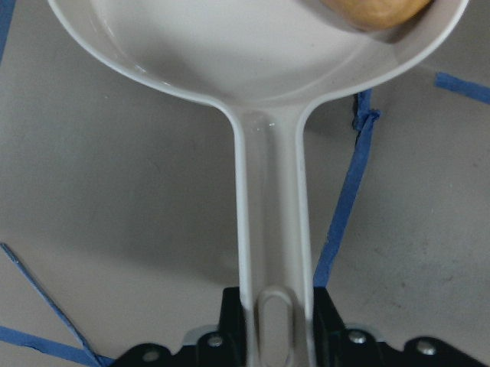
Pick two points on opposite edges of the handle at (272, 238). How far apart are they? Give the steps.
Physical size ≈ 2.9 cm
Edges: (238, 240), (308, 236)
Size in the image = √((308 − 238)² + (240 − 236)²) = 70 px
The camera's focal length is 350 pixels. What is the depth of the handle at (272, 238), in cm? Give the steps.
Distance = focal length × physical size / size in the image = 350 × 2.9 / 70 = 14.5 cm
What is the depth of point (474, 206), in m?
0.230
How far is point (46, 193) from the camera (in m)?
0.227
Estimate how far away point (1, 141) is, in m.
0.224
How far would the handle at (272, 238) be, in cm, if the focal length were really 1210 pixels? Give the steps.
Distance = focal length × physical size / size in the image = 1210 × 2.9 / 70 = 50.1 cm
